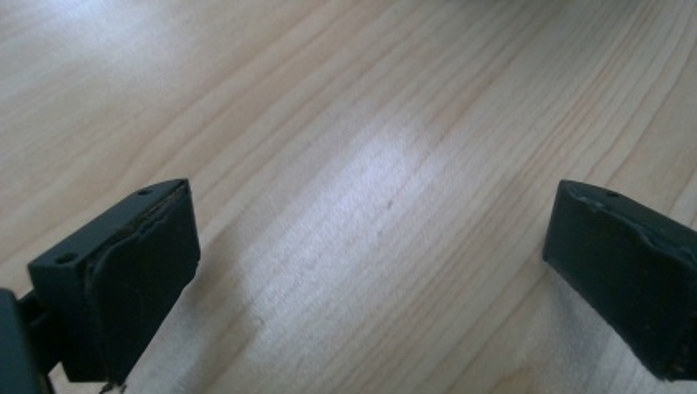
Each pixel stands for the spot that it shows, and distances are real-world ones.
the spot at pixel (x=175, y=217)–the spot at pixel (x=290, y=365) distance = 0.05m
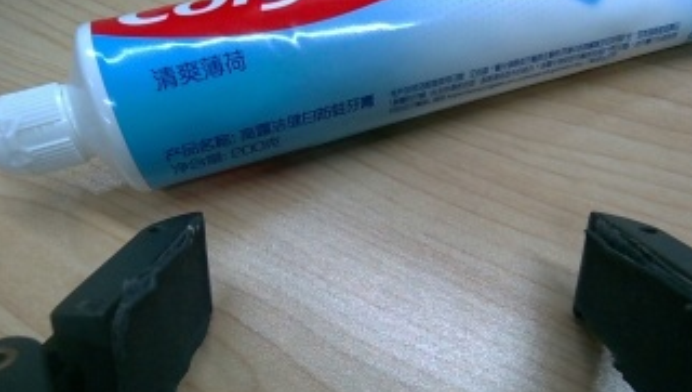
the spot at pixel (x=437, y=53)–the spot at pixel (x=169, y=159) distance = 0.06m
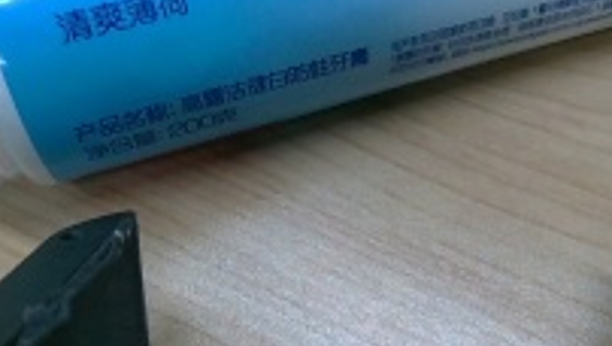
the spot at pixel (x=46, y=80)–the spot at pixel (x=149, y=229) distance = 0.03m
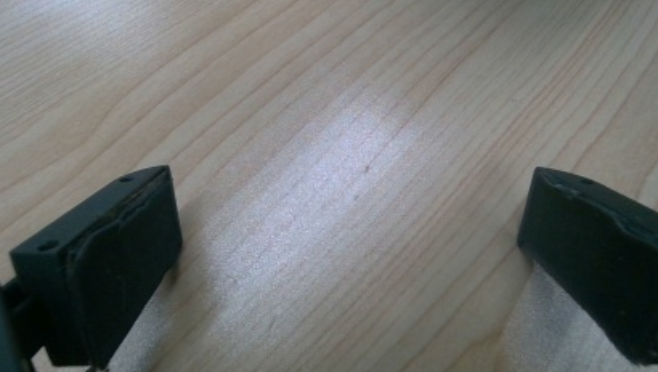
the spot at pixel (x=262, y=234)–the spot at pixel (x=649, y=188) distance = 0.12m
